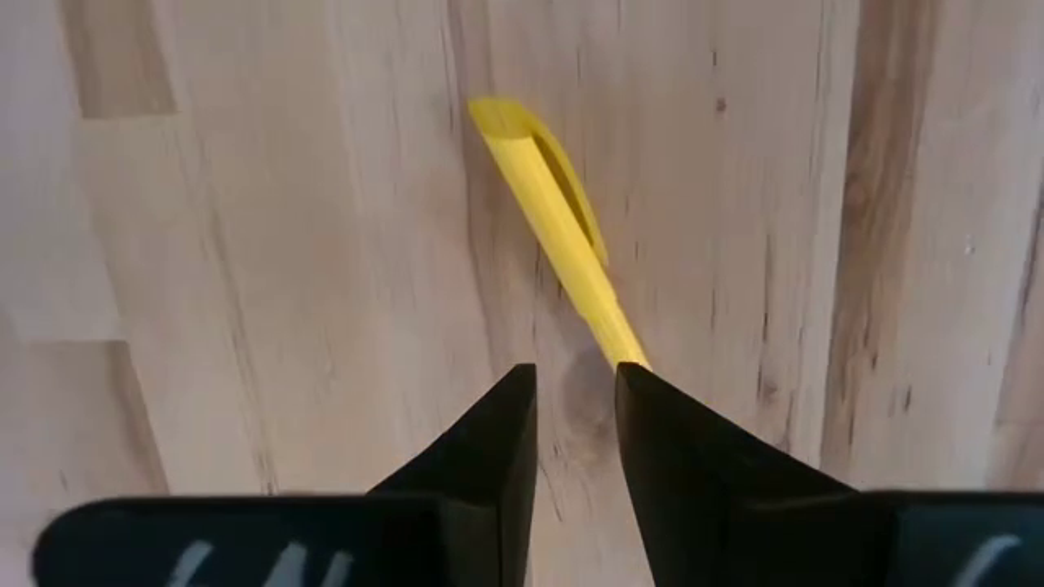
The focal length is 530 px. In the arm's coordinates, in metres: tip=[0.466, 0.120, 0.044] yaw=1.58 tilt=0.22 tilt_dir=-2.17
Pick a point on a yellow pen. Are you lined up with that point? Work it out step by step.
Yellow pen: pixel (555, 220)
Where the gripper would land: (595, 331)
Offset right in the image ≈ -0.011 m
Offset up in the image ≈ 0.030 m
Image right, in the arm's axes = (cos(yaw), sin(yaw)) = (cos(1.58), sin(1.58)) = (-0.009, 1.000)
Image up, in the arm's axes = (-sin(yaw), cos(yaw)) = (-1.000, -0.009)
Move = offset right × image right + offset up × image up = -0.011 × (-0.009, 1.000) + 0.030 × (-1.000, -0.009) = (-0.030, -0.011) m
Goal = tip + move = (0.466, 0.120) + (-0.030, -0.011) = (0.436, 0.109) m
Length of the move = √((-0.030)² + (-0.011)²) = 0.032 m
Lined up (within 0.02 m)? 0.032 ≥ 0.02, so no
